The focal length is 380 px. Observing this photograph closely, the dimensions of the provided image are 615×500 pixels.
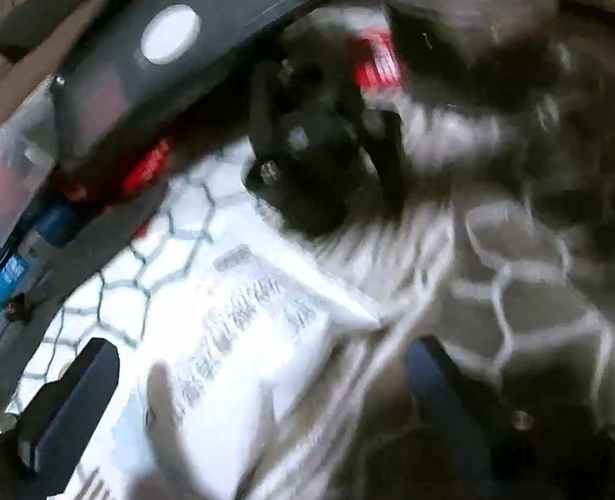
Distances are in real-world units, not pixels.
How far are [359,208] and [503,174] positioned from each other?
63mm

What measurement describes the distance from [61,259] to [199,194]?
0.111 m

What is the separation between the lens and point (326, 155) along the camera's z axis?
0.138m

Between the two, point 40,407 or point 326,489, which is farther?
point 326,489

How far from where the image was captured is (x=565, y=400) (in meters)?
0.094

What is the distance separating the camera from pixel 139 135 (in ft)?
0.575

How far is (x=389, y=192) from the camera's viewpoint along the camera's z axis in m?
0.151

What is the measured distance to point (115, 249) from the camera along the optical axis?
0.200m

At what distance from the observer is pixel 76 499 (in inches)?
5.10

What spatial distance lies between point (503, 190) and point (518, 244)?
2.4 centimetres

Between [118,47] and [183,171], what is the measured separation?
8.9cm

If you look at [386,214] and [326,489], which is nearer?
[326,489]

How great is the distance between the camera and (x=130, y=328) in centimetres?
16.9

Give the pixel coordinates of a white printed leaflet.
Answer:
[257,336]

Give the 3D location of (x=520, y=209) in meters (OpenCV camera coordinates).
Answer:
(0.082, -0.015, 0.130)

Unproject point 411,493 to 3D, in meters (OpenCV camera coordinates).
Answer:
(0.035, 0.075, 0.098)

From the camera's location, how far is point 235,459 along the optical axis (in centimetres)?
12.0
